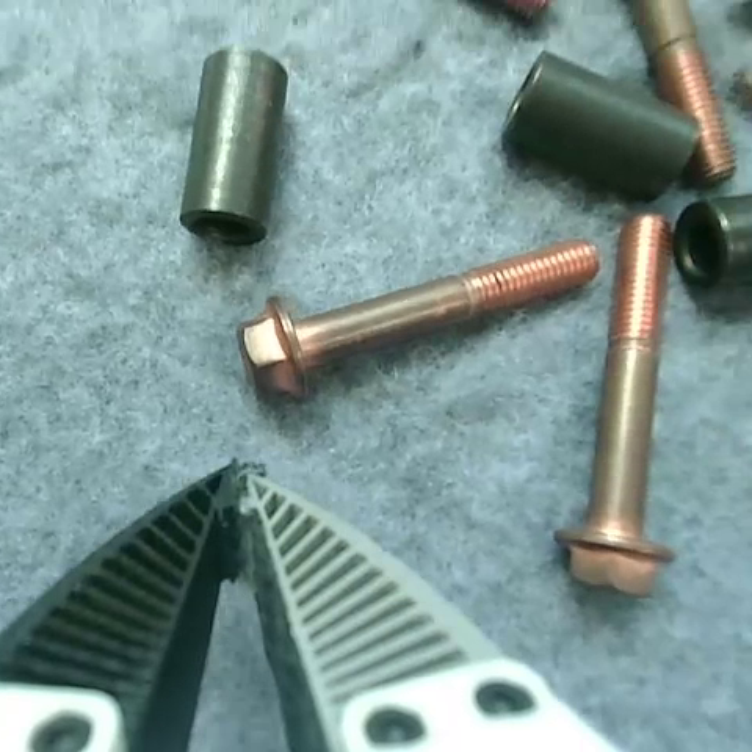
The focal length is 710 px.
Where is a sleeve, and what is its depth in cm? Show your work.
Pixel: (237, 144)
Edge pixels: (221, 239), (251, 50)
Apparent size = sqrt((251 - 221)^2 + (239 - 50)^2) = 191 px
Actual size: about 3.7 cm
Distance = focal length * actual size / apparent size = 710 * 3.7 / 191 = 13.8 cm
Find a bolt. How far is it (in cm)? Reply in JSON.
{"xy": [408, 318], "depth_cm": 13.8}
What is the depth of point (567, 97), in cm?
13.8
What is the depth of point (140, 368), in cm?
14.6
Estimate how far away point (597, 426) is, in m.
0.140
